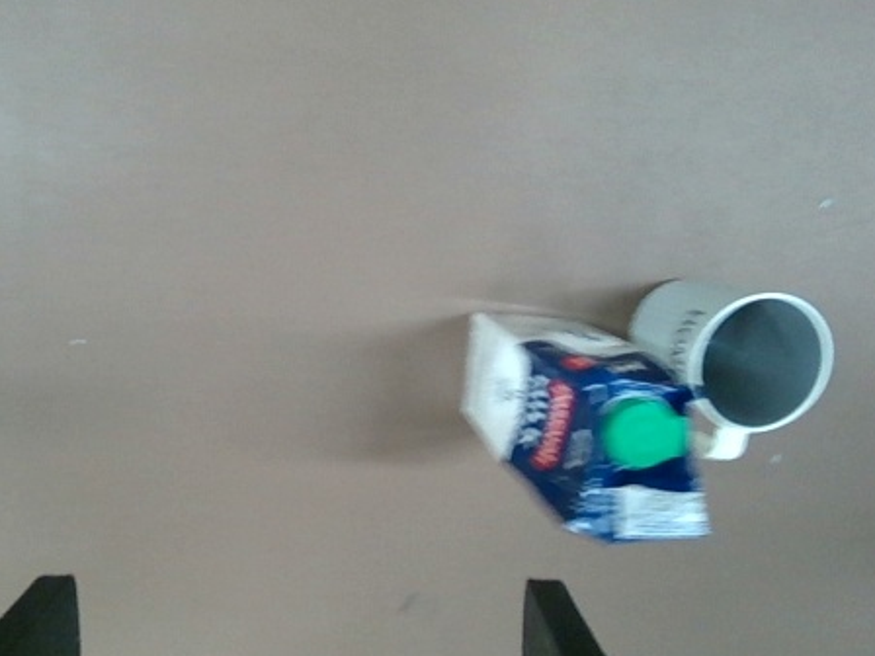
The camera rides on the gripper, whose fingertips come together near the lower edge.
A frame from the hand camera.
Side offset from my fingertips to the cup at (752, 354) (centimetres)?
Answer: right 27.6 centimetres
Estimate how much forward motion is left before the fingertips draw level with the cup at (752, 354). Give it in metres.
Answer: 0.335 metres
